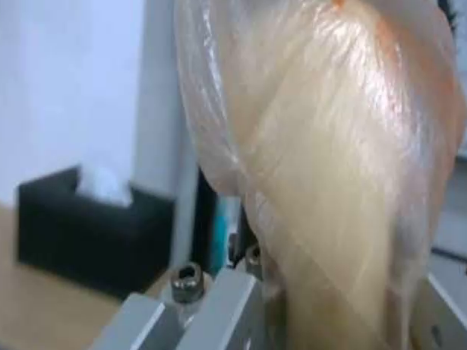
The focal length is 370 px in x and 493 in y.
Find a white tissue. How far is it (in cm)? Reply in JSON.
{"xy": [99, 184], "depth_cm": 57.7}
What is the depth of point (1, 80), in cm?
69.1
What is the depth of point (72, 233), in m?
0.539
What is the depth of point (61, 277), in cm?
54.4
